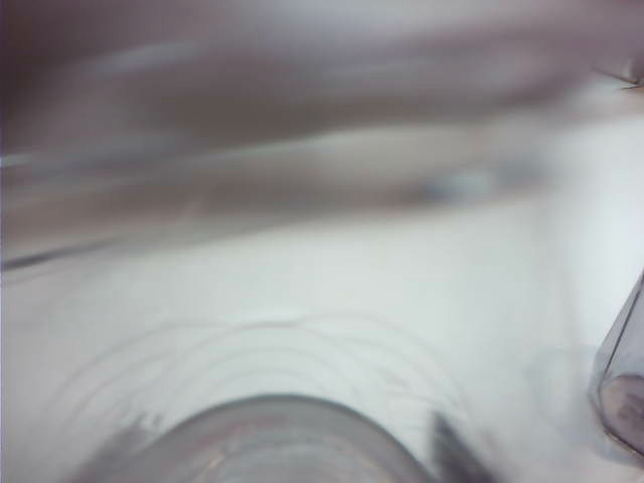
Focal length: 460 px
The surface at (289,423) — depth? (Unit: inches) Around 9in
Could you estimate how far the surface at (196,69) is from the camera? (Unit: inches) Around 18in
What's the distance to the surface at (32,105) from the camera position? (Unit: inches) Around 15in
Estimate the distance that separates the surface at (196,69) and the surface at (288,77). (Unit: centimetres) Around 10cm
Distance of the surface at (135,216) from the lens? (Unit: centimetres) Around 37cm
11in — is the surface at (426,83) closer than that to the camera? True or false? False
